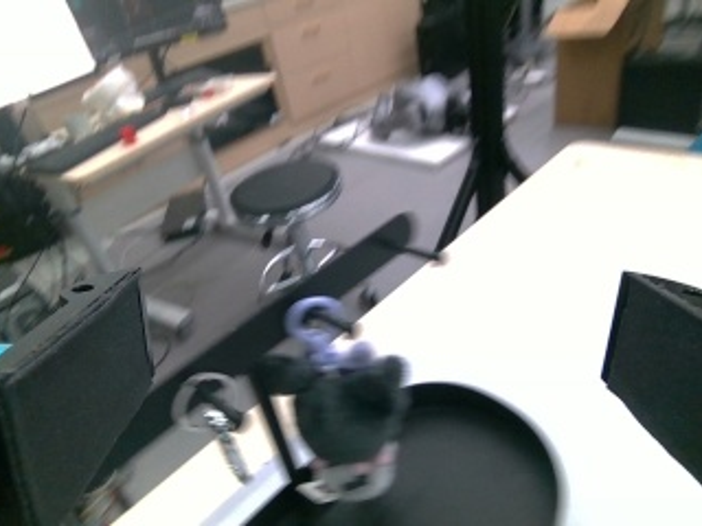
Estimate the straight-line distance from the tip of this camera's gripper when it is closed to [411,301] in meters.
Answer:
0.425

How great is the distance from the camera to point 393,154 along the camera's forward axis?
8.307 ft

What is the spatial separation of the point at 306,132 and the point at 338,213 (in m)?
1.205

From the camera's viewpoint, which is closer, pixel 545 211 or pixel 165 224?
pixel 545 211

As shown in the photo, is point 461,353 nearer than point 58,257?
Yes

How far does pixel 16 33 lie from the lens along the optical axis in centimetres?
126.6

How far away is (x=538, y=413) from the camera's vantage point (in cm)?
38.4

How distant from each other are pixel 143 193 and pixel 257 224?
2.406ft

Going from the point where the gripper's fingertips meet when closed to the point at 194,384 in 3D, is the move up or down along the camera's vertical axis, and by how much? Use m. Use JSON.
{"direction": "down", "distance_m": 0.048}

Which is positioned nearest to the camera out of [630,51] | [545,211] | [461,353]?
[461,353]

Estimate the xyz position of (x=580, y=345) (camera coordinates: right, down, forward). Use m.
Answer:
(0.204, 0.073, 0.433)

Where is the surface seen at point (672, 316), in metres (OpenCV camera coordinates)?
(0.052, 0.009, 0.079)

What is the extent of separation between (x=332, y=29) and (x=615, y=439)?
3.122m

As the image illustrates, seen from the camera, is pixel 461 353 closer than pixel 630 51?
Yes

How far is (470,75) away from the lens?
1458 mm

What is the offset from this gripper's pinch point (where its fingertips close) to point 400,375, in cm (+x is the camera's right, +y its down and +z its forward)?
(2.0, 4.9, 12.6)

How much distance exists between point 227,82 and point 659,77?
175.1cm

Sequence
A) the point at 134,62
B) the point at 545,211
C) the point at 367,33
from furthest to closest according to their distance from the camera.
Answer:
the point at 367,33, the point at 134,62, the point at 545,211

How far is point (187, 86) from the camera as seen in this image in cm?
166.0

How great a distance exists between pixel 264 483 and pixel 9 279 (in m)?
1.452

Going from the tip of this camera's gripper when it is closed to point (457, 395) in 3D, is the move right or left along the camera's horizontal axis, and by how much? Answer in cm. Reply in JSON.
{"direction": "right", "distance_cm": 8.0}

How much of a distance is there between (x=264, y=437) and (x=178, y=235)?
1915 millimetres

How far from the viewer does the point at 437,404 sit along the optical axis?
1.295 feet

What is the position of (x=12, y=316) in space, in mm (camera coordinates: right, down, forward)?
(-980, 155, 1323)

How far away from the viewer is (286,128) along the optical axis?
3044 mm

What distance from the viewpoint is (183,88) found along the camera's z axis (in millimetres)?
1628

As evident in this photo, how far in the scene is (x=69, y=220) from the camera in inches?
60.99
